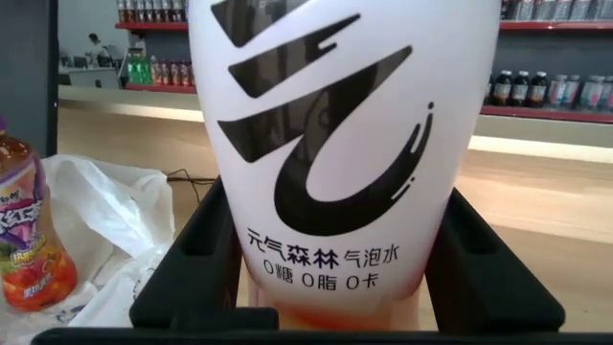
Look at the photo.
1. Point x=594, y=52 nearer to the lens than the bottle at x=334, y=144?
no
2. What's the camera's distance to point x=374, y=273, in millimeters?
around 77 millimeters
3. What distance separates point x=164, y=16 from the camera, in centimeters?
around 206.0 centimeters
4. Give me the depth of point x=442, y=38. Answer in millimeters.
around 51 millimeters
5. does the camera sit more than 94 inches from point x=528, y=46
no
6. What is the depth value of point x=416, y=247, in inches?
around 3.1 inches
